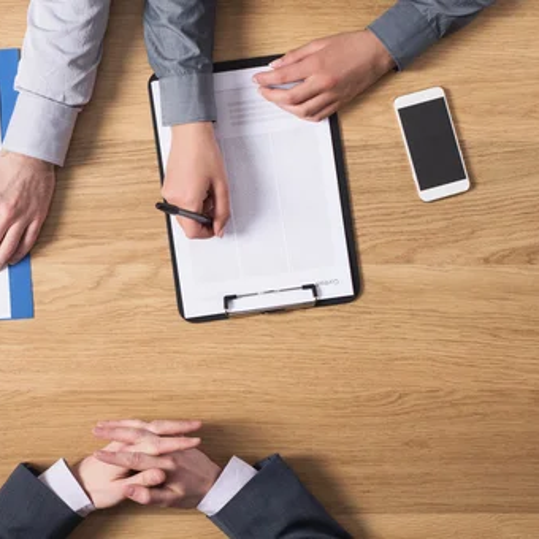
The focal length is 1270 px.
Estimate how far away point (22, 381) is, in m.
1.57
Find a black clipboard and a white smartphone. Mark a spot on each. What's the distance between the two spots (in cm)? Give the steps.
Black clipboard: pixel (340, 192), depth ~ 156.3 cm
White smartphone: pixel (431, 145), depth ~ 156.1 cm
Offset in the image plane ~ 12.7 cm
Depth offset = 156.3 - 156.1 = 0.2 cm
Straight-line distance = sqrt(offset in the image plane**2 + depth offset**2) = sqrt(12.7**2 + 0.2**2) = 12.7 cm
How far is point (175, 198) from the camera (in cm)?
155.3
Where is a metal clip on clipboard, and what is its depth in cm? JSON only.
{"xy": [270, 301], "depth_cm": 155.5}
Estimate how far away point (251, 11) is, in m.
1.58
